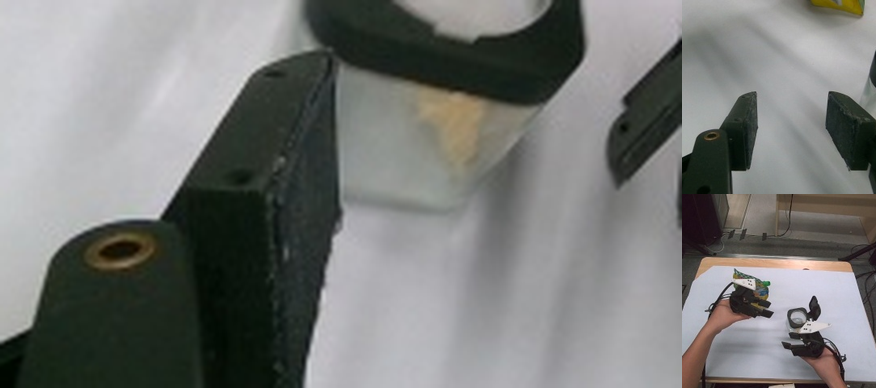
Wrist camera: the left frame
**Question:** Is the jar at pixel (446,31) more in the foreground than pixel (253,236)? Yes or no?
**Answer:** no

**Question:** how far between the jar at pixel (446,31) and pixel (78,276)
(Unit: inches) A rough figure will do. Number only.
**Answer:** 5

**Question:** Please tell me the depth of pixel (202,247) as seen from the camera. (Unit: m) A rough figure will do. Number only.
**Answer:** 0.08

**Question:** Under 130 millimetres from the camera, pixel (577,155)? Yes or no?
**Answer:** no

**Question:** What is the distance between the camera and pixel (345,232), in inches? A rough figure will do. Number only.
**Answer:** 10

